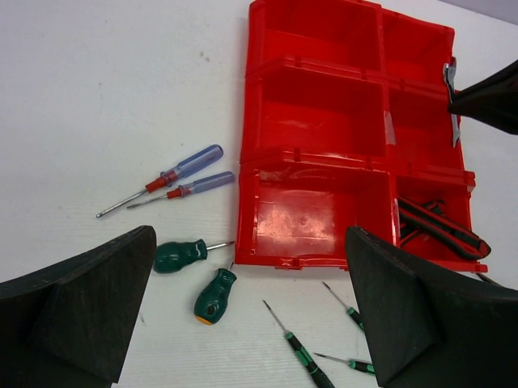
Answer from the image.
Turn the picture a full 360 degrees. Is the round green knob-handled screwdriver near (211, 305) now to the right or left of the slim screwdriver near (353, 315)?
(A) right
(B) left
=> B
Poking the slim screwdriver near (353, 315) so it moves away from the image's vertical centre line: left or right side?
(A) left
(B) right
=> A
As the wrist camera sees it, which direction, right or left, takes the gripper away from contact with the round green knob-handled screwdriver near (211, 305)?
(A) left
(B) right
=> B
